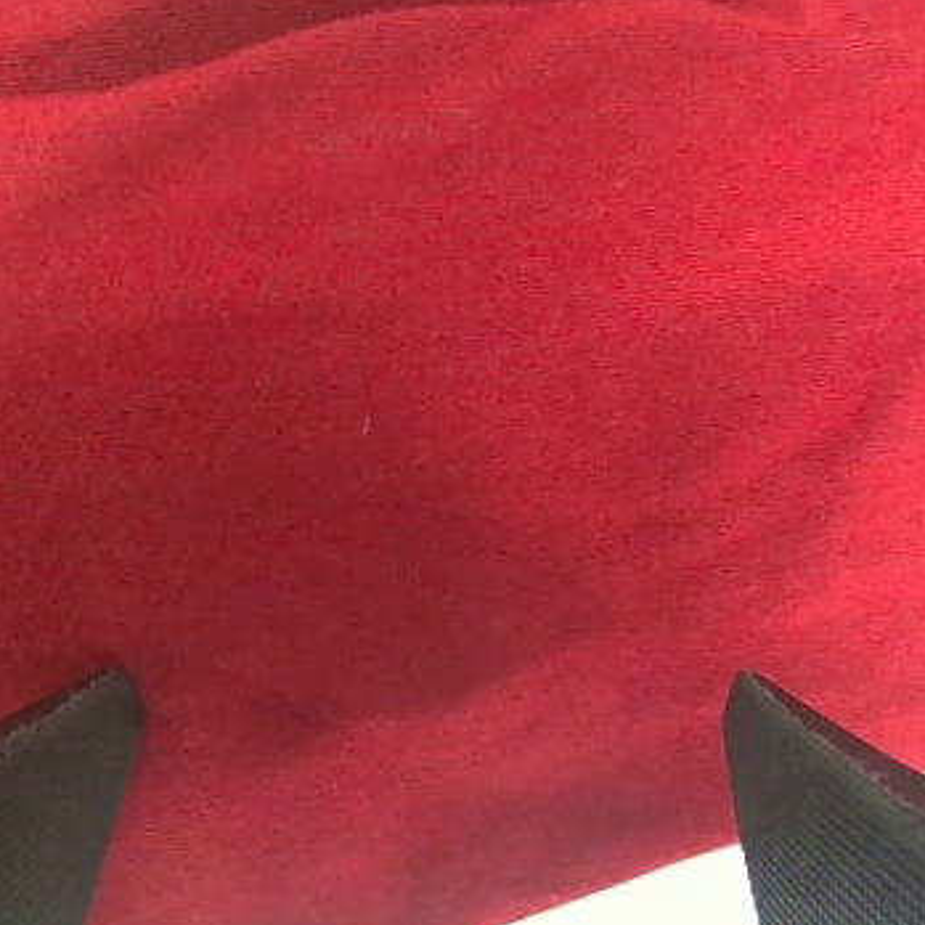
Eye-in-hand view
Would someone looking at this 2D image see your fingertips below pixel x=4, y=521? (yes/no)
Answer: Yes.
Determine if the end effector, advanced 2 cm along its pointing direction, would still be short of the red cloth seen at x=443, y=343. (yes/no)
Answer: Yes.
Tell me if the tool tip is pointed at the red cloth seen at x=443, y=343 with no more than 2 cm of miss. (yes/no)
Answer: No.
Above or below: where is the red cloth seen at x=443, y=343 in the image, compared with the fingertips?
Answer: Above.
